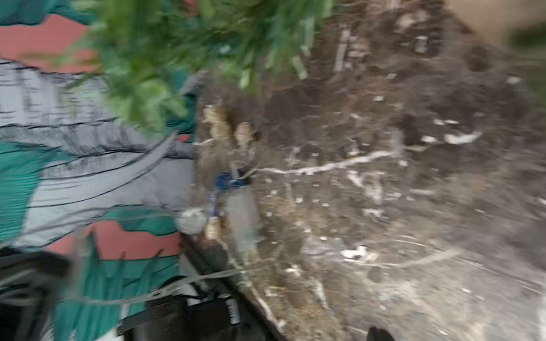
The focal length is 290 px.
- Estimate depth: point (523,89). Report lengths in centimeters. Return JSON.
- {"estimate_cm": 16.0}
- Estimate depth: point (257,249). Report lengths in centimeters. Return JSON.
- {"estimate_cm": 42.9}
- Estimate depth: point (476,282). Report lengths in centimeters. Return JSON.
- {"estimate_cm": 18.2}
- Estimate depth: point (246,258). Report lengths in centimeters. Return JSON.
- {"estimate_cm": 45.7}
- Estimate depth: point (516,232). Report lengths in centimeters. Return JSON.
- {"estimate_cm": 16.3}
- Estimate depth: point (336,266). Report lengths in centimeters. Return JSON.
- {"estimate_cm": 29.3}
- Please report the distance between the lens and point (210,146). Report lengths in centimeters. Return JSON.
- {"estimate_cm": 57.1}
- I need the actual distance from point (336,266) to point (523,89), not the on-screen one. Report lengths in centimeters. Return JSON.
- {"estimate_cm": 20.9}
